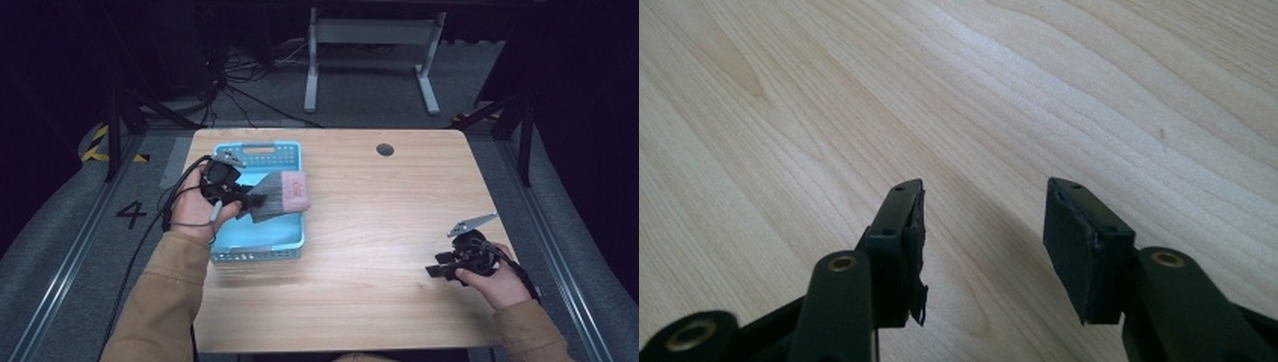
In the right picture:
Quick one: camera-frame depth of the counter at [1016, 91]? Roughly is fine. About 14 centimetres from the camera.
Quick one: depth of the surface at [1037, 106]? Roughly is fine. About 14 centimetres from the camera.
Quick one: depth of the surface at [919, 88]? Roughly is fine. About 15 centimetres from the camera.
